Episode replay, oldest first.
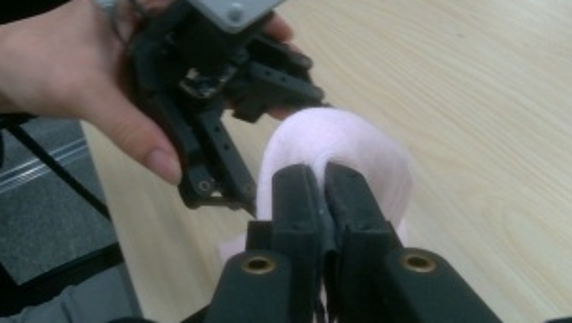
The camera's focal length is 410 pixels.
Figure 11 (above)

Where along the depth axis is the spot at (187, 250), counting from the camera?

About 29.8 cm.

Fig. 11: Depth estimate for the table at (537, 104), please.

About 36.8 cm.

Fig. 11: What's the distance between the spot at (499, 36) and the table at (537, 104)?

About 10.9 cm.

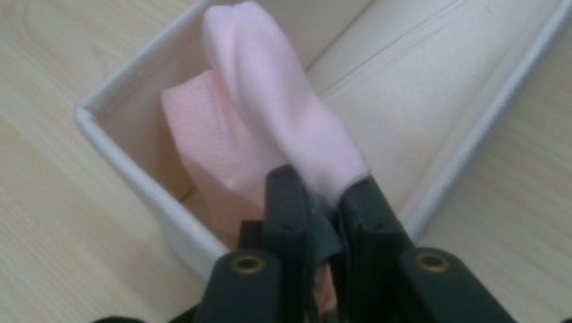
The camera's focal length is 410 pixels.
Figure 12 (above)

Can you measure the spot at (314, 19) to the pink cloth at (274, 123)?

About 12.7 cm.

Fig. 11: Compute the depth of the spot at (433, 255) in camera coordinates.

About 7.2 cm.

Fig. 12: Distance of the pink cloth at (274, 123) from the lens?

About 9.9 cm.

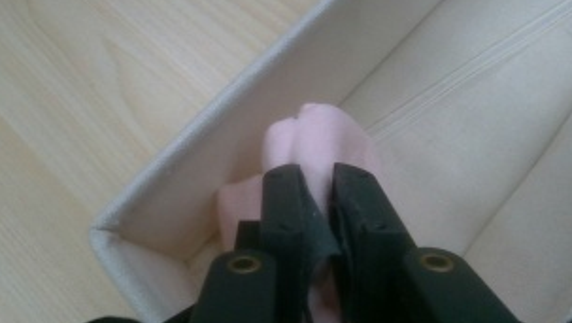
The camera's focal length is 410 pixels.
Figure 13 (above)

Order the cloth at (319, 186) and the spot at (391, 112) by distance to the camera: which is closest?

The cloth at (319, 186).

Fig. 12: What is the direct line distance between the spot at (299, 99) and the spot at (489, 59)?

About 18.1 cm.

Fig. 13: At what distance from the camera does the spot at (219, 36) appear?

About 23.1 cm.

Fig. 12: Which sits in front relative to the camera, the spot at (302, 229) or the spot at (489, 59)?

The spot at (302, 229).

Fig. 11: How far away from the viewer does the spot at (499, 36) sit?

About 44.0 cm.

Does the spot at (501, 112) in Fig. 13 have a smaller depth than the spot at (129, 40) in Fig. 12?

Yes.

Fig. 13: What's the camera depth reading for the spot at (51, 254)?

About 19.6 cm.

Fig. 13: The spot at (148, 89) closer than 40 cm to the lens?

Yes.

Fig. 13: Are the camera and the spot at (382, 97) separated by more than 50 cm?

No.

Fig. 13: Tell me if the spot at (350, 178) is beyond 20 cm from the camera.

No.

